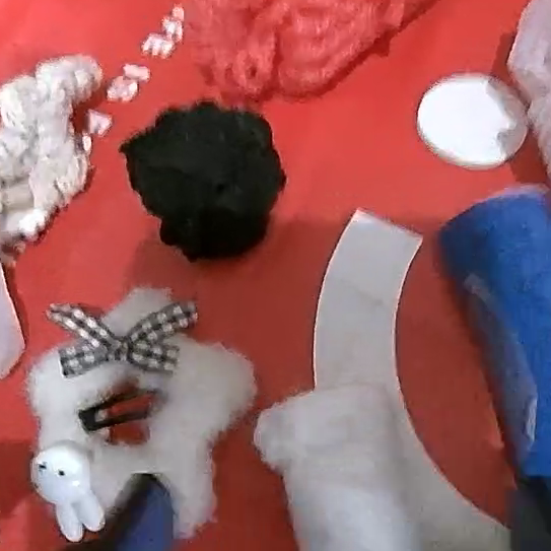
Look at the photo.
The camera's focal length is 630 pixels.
### To pass between the black scrunchie and the blue roll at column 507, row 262 without going around either, which side of the black scrunchie should the fingers skim past, left or right?
right

### To close the gap between the black scrunchie and the blue roll by moving only the blue roll, which way should the arm slide it in the image, right or left?
left

